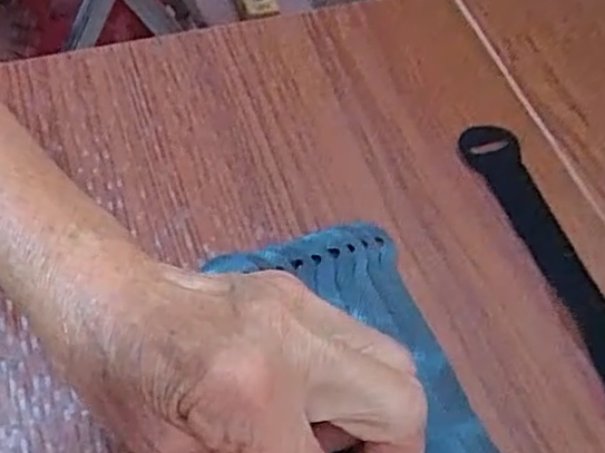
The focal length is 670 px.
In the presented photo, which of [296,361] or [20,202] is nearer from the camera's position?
[296,361]

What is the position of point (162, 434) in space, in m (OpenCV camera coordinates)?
(-0.041, 0.061, 0.188)

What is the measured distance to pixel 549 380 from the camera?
269 millimetres

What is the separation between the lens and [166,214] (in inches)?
11.30

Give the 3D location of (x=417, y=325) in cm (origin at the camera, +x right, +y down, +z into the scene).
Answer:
(4.5, 4.0, 26.9)

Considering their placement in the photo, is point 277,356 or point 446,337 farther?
point 446,337

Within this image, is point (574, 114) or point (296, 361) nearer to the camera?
point (296, 361)

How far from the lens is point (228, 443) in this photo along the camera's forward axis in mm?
180

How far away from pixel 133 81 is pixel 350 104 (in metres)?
0.11

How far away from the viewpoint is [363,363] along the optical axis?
19.7 centimetres

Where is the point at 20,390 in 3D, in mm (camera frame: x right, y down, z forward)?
(-104, 60, 233)

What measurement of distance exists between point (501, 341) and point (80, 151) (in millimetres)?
197

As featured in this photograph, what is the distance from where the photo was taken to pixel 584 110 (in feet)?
1.16

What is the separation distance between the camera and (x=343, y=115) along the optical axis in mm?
334

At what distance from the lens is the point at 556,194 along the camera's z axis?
31.6cm

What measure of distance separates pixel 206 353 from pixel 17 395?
98mm

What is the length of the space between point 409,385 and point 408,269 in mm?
95

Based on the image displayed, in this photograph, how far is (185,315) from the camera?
192 mm

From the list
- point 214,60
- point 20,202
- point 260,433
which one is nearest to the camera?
point 260,433

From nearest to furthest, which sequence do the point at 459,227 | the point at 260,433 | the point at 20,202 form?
1. the point at 260,433
2. the point at 20,202
3. the point at 459,227

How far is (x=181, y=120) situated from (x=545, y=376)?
19.3 centimetres

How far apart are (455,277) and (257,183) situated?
0.09 meters

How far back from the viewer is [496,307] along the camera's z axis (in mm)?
282
